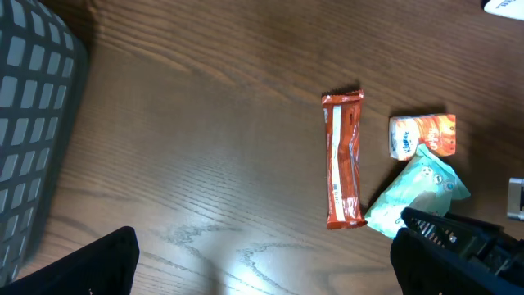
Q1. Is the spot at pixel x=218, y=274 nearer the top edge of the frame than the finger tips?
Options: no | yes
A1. no

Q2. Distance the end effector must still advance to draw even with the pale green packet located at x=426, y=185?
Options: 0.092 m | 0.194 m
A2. 0.194 m

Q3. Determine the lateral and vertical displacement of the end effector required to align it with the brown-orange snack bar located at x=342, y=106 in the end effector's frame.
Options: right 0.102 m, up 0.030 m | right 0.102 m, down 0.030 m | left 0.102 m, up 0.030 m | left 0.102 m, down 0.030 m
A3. right 0.102 m, down 0.030 m

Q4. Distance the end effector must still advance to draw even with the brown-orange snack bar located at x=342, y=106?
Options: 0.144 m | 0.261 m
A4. 0.261 m

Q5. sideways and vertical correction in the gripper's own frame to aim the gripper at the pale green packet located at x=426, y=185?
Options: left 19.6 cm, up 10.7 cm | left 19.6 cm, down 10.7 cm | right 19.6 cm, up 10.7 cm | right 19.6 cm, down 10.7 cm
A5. right 19.6 cm, down 10.7 cm

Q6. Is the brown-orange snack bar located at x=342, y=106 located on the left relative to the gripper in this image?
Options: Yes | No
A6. No

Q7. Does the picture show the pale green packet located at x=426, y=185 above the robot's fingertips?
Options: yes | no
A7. yes

